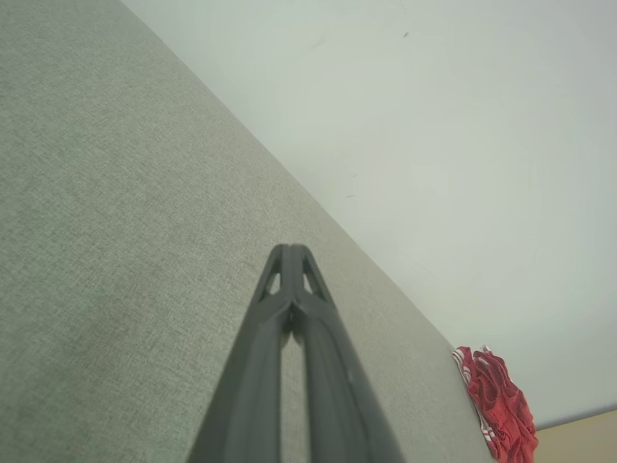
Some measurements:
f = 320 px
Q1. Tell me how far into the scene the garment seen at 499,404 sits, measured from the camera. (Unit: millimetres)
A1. approx. 538 millimetres

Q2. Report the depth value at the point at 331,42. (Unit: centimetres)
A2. approx. 53.9 centimetres

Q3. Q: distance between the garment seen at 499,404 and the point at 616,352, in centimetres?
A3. approx. 78.6 centimetres

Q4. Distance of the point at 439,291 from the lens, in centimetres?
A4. approx. 84.7 centimetres

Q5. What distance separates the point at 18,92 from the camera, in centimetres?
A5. approx. 16.8 centimetres

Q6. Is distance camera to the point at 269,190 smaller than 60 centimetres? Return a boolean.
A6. true

